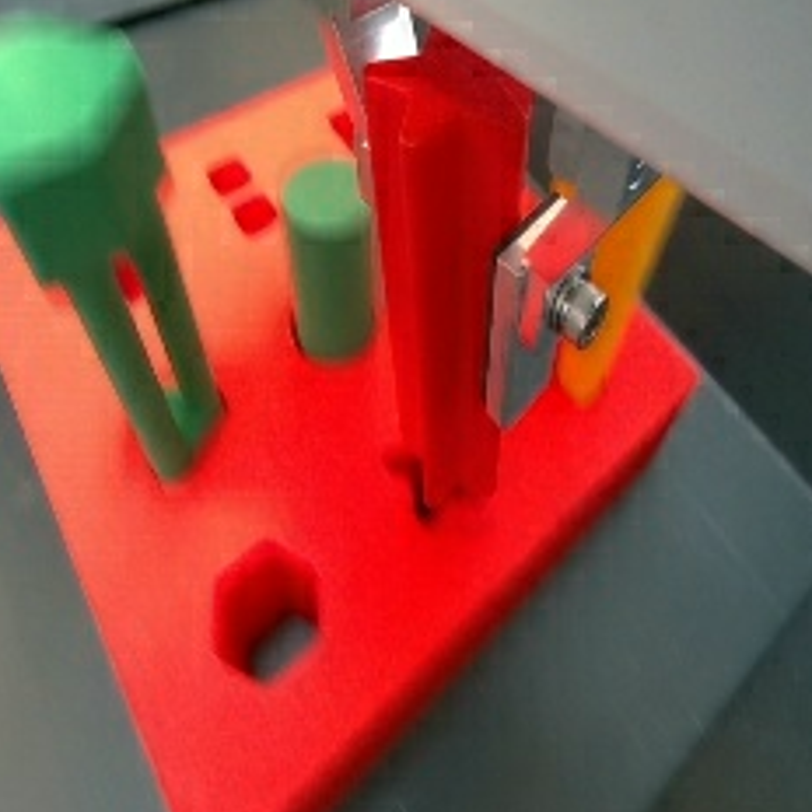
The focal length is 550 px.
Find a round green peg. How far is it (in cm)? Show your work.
Pixel: (327, 218)
Edges: (294, 264), (367, 256)
Size in the image = sqrt((367 - 294)^2 + (264 - 256)^2) = 73 px
Real size ≈ 2.6 cm
Depth = focal length * real size / size in the image = 550 * 2.6 / 73 = 19.6 cm
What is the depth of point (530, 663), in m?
0.227
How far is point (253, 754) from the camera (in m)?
0.158
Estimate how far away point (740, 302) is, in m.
0.277
